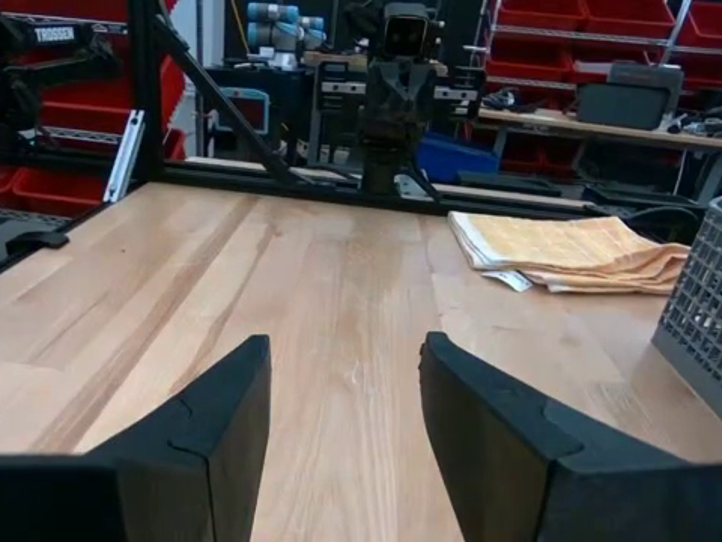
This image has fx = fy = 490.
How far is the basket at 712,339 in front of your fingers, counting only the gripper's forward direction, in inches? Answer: 9.1 in.
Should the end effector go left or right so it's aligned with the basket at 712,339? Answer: Right.
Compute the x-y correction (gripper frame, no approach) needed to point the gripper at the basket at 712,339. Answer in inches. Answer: 12.1 in right, 4.8 in down.
